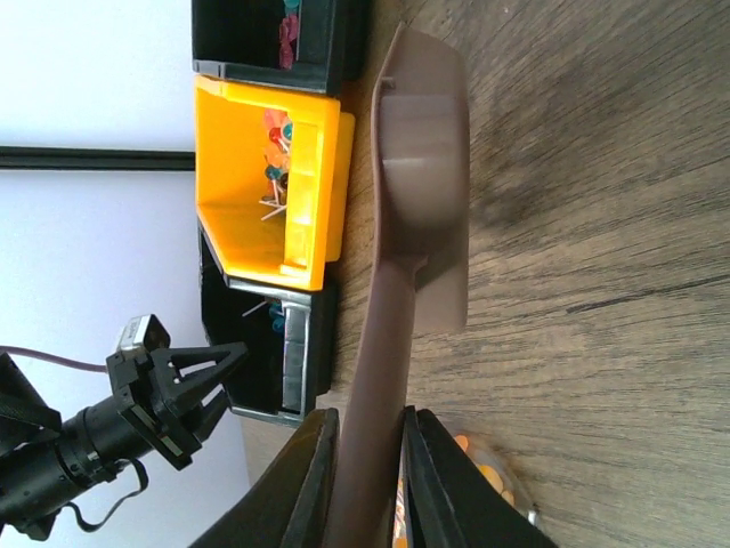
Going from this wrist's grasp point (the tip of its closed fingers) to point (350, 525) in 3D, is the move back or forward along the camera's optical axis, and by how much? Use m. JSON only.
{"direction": "back", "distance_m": 0.027}

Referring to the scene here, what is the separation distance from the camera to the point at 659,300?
0.429 ft

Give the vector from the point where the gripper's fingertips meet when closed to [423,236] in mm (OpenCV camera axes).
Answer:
(15, -45, 27)

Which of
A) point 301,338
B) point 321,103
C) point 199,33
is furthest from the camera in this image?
point 199,33

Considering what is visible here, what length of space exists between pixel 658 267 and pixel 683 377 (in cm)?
3.2

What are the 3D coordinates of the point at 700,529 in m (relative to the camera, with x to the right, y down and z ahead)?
(0.097, 0.073, 0.127)

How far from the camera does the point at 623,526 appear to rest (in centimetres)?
14.8

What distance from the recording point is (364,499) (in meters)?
0.070

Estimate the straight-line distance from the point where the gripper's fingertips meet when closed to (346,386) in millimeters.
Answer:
254

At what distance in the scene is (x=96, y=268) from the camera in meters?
0.760

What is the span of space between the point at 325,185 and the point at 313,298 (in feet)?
0.255

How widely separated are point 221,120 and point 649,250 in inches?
13.97

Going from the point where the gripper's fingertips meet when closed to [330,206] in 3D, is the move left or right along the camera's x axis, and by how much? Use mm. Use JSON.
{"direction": "left", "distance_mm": 23}

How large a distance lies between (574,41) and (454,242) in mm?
85

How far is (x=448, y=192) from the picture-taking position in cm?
11.5

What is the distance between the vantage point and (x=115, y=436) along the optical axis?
0.340 meters

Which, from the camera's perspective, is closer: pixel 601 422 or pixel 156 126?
pixel 601 422

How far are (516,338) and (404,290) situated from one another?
0.094m

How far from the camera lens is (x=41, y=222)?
741mm

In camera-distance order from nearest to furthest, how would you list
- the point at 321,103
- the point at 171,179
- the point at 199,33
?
the point at 321,103
the point at 199,33
the point at 171,179

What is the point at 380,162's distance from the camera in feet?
0.361

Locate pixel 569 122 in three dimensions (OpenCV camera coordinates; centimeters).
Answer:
(7.1, -5.2, 15.2)

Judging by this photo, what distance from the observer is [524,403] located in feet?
0.598

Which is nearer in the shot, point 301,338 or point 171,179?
point 301,338

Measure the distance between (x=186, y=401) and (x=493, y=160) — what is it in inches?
11.46

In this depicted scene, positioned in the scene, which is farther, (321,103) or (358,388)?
(321,103)

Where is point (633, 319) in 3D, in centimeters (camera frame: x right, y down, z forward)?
(8.5, 1.4, 13.8)
